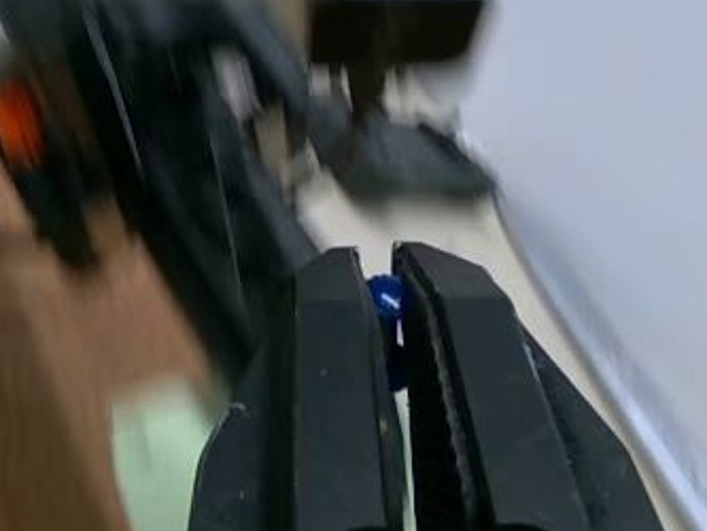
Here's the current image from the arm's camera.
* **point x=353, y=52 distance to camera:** 17.3cm
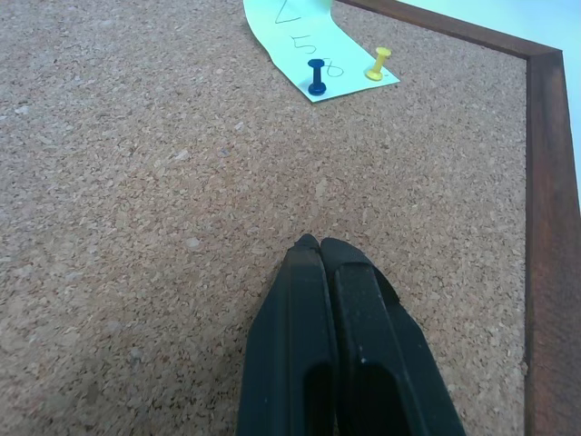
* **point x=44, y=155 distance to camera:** 11.6cm
